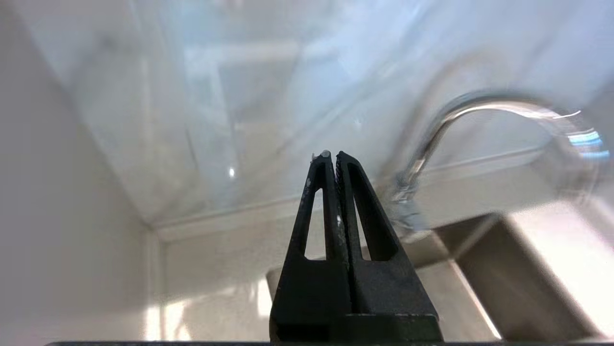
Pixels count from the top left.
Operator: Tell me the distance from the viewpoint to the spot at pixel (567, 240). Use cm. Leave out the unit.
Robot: 62.4
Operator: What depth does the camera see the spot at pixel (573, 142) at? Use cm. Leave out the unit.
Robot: 65.7
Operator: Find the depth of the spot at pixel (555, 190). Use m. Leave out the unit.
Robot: 0.700
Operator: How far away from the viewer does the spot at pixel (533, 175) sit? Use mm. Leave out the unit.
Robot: 730
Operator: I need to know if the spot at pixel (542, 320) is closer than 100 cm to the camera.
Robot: Yes.
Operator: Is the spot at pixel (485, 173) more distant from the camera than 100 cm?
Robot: No.
